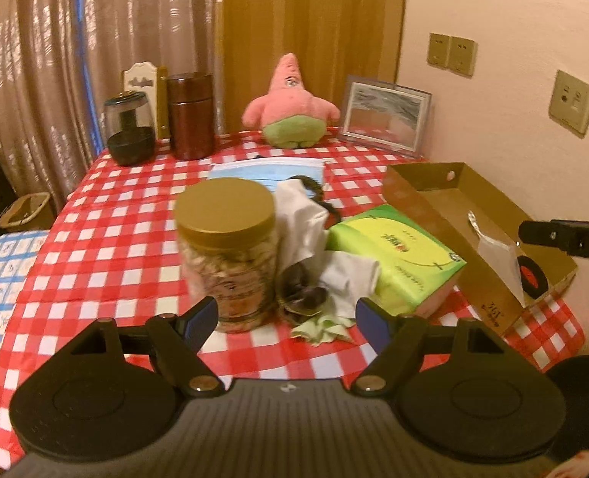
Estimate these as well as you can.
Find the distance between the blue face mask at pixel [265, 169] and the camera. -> The camera is 38.4 centimeters from the blue face mask at pixel [265, 169].
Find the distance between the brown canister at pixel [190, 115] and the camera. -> The camera is 53.6 centimeters from the brown canister at pixel [190, 115].
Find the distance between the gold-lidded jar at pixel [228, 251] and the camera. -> The camera is 22.2 centimeters from the gold-lidded jar at pixel [228, 251].
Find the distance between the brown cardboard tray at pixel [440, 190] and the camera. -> The camera is 53.1 centimeters from the brown cardboard tray at pixel [440, 190].
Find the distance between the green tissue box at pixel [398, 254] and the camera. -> The camera is 26.4 centimeters from the green tissue box at pixel [398, 254].
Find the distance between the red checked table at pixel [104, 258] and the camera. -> The camera is 34.7 centimeters from the red checked table at pixel [104, 258].
